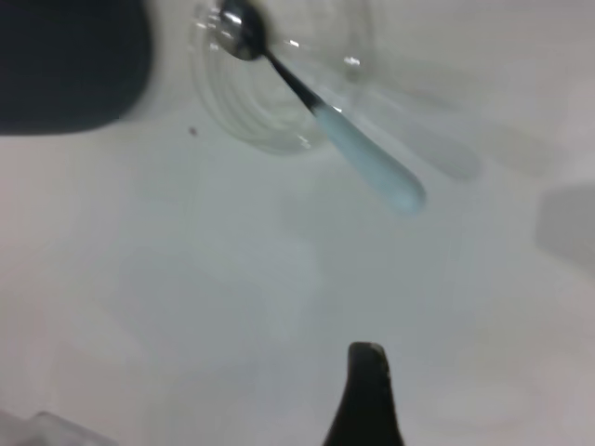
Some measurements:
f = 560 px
> If I'm looking through this camera, how far away is the surface at 252,257? In m, please.
0.298 m
> Please tell me the depth of the surface at 216,269 as seen from the camera. In m, please.
0.318 m
> What's the range from the camera to the surface at 238,181? In m, please.
0.288 m
> Distance between the surface at 375,72 and the surface at 216,269 please
In m, please.
0.147 m
> Please compute the straight-line distance between the surface at 560,139 and the surface at 238,181. In m, please.
0.152 m
> Report the depth value at the surface at 464,124. In m, please.
0.211 m
